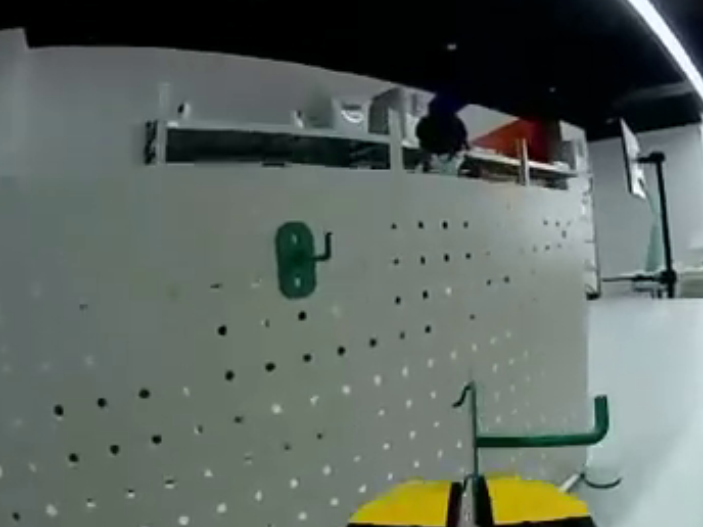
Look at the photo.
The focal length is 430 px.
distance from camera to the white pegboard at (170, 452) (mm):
211
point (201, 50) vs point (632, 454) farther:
point (201, 50)
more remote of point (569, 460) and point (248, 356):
point (569, 460)
